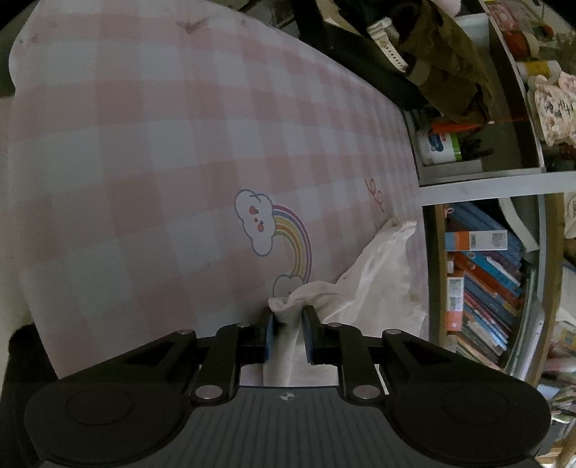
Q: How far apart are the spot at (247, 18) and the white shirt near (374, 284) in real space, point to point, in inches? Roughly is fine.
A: 11 inches
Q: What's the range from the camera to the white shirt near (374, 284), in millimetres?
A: 283 millimetres
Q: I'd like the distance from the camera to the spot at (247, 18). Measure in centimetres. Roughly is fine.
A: 16 centimetres
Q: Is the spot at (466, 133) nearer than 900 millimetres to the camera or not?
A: yes
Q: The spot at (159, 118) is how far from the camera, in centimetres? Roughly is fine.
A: 12 centimetres
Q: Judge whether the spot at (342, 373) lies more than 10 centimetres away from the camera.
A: no
